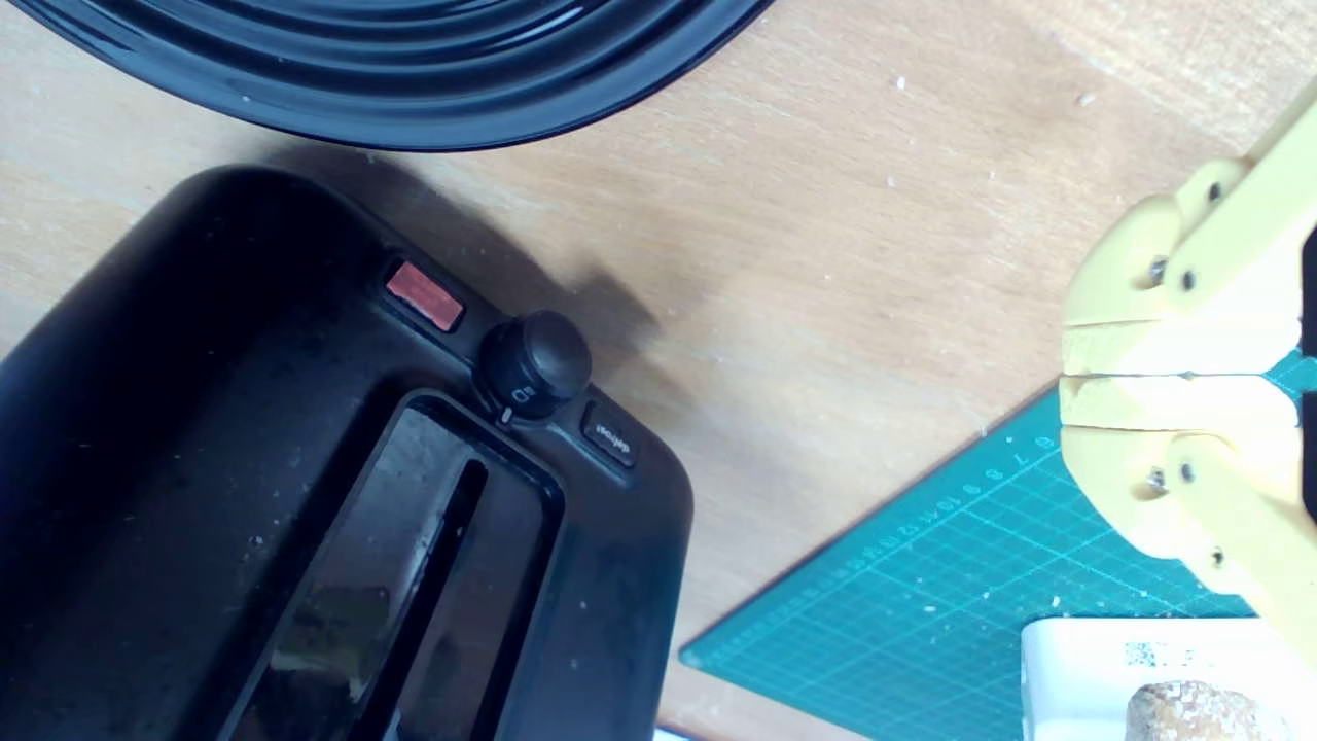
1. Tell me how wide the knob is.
37 mm
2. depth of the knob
253 mm
